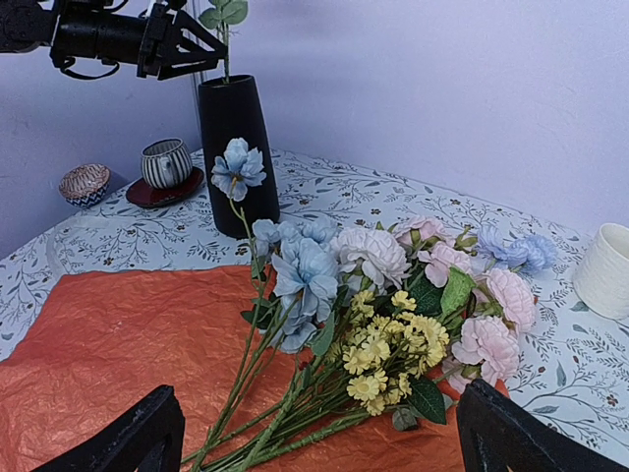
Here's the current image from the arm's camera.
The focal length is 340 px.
### If I drew a straight line from the blue bloom near (238, 167) to the vase near (232, 113), how long would it be?
about 6.8 centimeters

### In this picture, how far from the camera is the blue bloom near (238, 167)?
about 36.5 centimeters

### Say the depth of the vase near (232, 113).
about 36.9 centimeters

### distance camera point (395, 69)
about 51.4 centimeters

### is point (65, 87) behind point (41, 377) depth-wise
yes

### Depth reading at point (381, 301)?
about 29.0 centimeters

### Is point (294, 270) farther from the camera than point (53, 239)?
no

